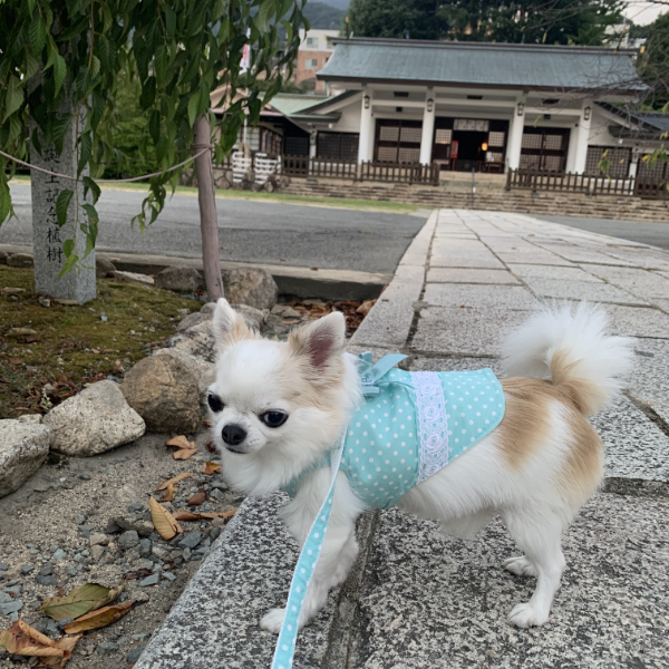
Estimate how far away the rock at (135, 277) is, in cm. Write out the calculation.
Endpoints: (112, 273), (154, 280)
Actual size ≈ 33.7 cm
Apparent size = √((154 - 112)² + (280 - 273)²) = 43 px
Focal length ≈ 580 px
Depth = focal length × actual size / apparent size = 580 × 33.7 / 43 = 454.6 cm
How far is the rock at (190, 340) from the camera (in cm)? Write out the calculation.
Endpoints: (166, 342), (214, 342)
Actual size ≈ 26.7 cm
Apparent size = 214 - 166 = 48 px
Depth = focal length × actual size / apparent size = 580 × 26.7 / 48 = 322.6 cm
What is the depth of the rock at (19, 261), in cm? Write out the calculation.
Endpoints: (6, 260), (33, 260)
Actual size ≈ 20.5 cm
Apparent size = 33 - 6 = 27 px
Depth = focal length × actual size / apparent size = 580 × 20.5 / 27 = 440.4 cm
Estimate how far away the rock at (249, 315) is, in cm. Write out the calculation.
Endpoints: (231, 306), (265, 320)
Actual size ≈ 24.6 cm
Apparent size = √((265 - 231)² + (320 - 306)²) = 37 px
Depth = focal length × actual size / apparent size = 580 × 24.6 / 37 = 385.6 cm
